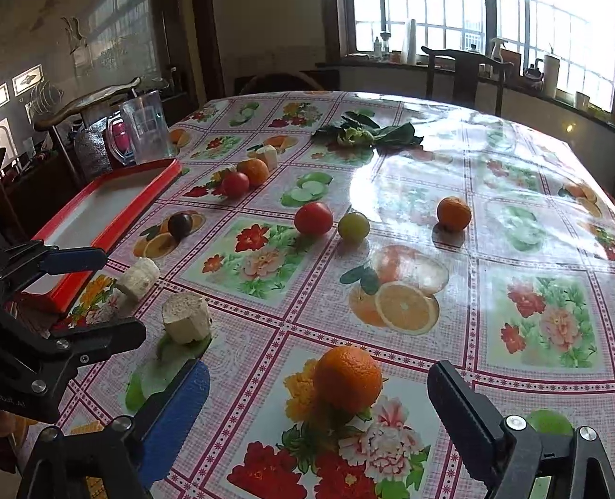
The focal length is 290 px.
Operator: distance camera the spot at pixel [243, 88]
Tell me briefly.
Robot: Depth: 1831 mm.
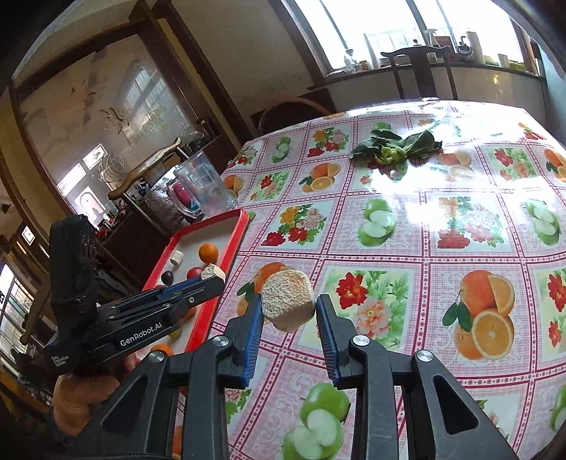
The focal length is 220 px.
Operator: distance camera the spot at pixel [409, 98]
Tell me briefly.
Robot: Depth: 1000 mm.
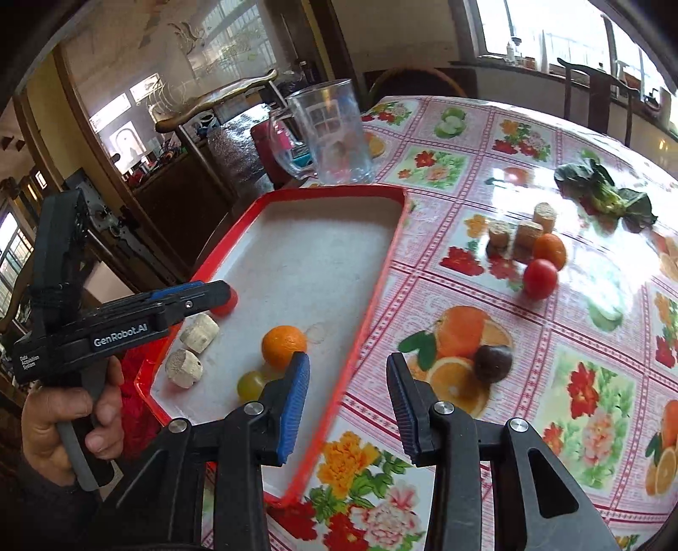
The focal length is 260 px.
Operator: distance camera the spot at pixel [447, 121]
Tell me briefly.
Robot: Depth: 344 mm.
